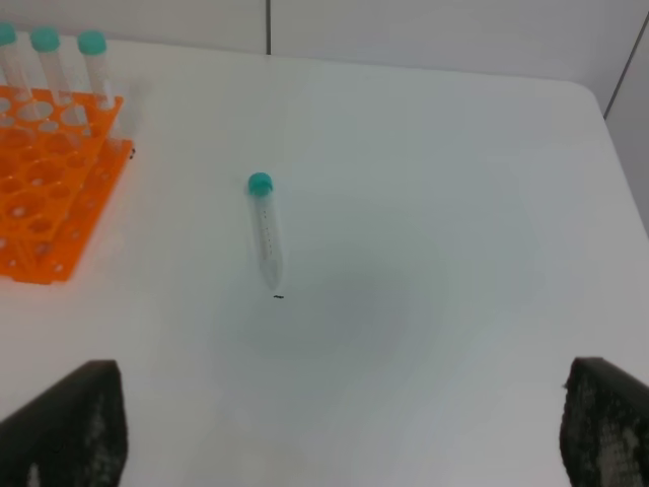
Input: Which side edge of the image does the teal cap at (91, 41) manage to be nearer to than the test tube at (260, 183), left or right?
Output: left
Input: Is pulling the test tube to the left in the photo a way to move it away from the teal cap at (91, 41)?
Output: no
